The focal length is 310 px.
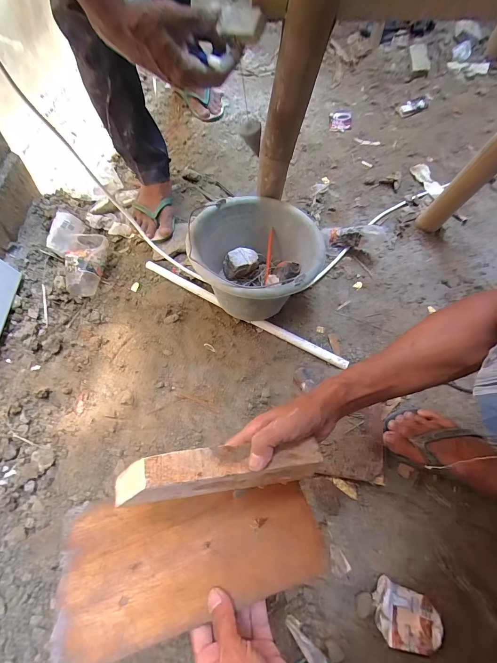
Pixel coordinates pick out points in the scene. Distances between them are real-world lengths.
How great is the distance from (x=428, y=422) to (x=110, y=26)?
0.737 m

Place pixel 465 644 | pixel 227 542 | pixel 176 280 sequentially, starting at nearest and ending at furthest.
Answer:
pixel 227 542 < pixel 465 644 < pixel 176 280

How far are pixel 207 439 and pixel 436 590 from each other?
42.6 centimetres

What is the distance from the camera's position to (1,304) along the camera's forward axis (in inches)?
25.00

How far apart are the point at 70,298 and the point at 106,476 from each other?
1.352ft

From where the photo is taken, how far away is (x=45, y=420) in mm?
585

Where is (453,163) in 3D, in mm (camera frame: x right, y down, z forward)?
(633, -518, 942)

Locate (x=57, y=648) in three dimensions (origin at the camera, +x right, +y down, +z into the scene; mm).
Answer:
(-185, 307, 296)

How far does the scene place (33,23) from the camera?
0.794 meters

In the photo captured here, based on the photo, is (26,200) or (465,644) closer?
(465,644)

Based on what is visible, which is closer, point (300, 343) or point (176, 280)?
point (300, 343)

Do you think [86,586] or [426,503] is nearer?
[86,586]

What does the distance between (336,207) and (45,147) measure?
0.792 meters

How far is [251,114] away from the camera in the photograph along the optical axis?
1.017m

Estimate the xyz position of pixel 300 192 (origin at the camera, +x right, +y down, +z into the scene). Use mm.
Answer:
(147, -388, 854)

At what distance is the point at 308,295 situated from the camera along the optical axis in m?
0.718

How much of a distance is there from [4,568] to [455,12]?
1007 mm

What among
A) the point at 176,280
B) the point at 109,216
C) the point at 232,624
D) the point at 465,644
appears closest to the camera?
the point at 232,624

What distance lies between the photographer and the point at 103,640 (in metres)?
0.305

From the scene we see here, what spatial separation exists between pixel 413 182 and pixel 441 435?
0.712 m

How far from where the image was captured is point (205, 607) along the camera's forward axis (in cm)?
33.1

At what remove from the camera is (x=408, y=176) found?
88.2 cm

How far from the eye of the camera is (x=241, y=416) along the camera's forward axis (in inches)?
23.37
